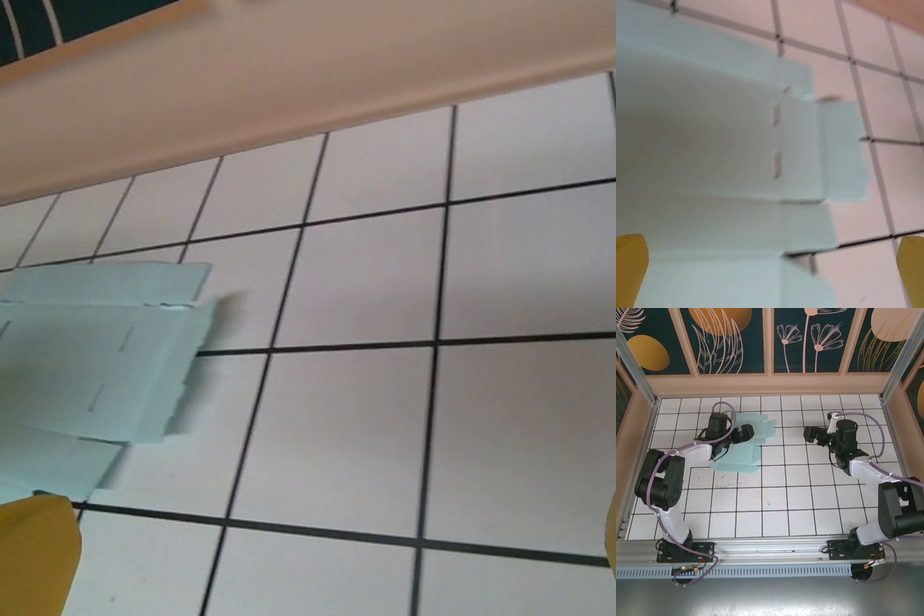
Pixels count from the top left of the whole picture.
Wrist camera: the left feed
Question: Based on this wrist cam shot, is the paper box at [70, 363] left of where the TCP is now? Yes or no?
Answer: yes

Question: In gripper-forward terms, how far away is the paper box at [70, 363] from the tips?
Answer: 0.266m

